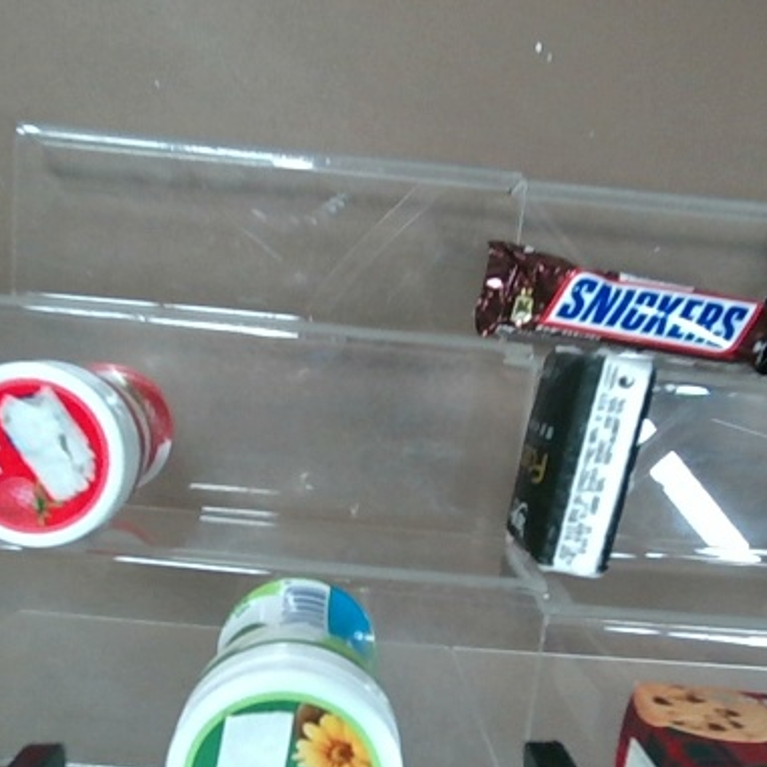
Suppose the frame gets spun around a half turn. Would the lid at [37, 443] then be to the right or left of the yellow flower at [331, 753]?
Answer:
right
If the yellow flower at [331, 753] should be pushed away from the lid, do the fingers go on its left or right side in the camera image?
Answer:
left
